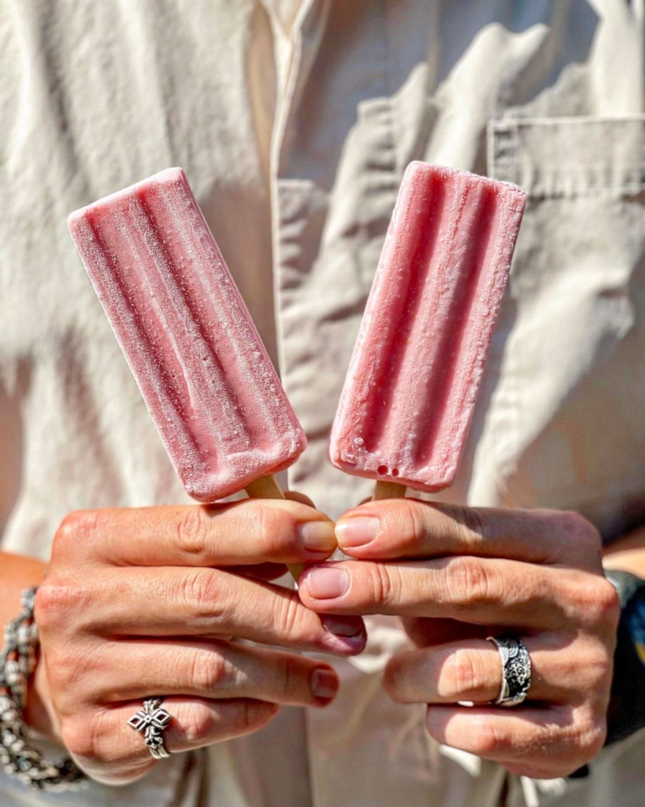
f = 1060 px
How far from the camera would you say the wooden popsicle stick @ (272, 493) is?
311 mm
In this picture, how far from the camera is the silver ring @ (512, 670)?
308 mm
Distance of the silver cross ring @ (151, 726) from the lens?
307 mm
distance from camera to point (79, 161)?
347 mm
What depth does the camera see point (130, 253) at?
298 mm
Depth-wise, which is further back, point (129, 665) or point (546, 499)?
Point (546, 499)
